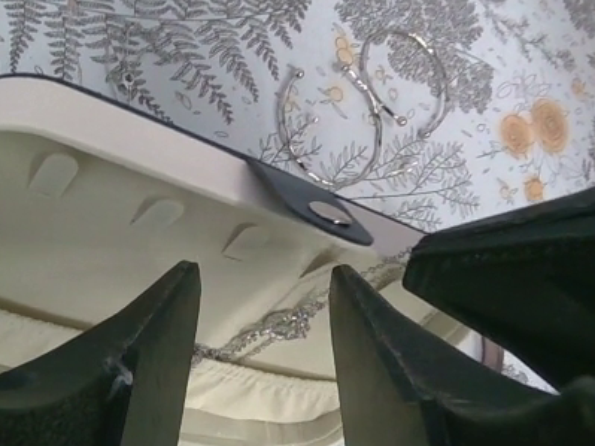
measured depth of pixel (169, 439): 116 mm
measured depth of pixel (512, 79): 395 mm
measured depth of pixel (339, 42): 316 mm
